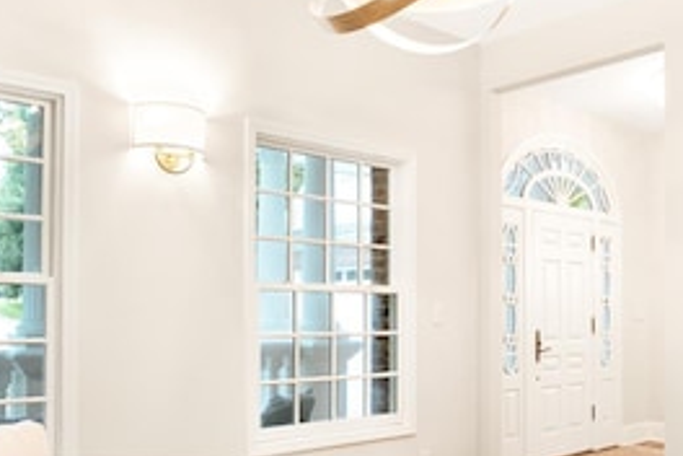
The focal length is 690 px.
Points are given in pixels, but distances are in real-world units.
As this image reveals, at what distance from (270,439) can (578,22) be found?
9.64 ft

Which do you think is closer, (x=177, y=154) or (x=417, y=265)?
(x=177, y=154)

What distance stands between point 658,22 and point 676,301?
1494mm

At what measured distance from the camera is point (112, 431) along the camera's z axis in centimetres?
305

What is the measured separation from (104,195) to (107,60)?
0.59 meters

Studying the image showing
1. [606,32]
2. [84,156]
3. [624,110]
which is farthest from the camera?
[624,110]

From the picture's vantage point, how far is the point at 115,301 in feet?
10.3

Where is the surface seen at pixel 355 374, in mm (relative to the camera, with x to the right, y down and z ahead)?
(101, 869, 3984)

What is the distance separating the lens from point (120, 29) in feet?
10.9

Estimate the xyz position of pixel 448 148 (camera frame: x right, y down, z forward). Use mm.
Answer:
(699, -471, 4391)

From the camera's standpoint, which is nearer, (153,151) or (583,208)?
(153,151)

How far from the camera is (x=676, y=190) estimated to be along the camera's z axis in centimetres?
356

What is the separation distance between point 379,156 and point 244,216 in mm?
971

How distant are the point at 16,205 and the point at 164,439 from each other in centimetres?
118

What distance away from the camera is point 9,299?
3027mm

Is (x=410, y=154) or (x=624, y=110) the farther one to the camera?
(x=624, y=110)

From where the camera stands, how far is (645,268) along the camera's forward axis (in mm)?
6452

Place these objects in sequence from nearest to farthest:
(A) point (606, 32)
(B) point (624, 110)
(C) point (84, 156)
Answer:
(C) point (84, 156), (A) point (606, 32), (B) point (624, 110)

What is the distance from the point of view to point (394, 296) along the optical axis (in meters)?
4.14

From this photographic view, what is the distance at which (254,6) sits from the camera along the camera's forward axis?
370 centimetres

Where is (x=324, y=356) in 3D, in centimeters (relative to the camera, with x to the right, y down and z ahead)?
(-8, 74, 390)

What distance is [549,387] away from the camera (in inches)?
216

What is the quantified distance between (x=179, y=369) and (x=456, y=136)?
226cm
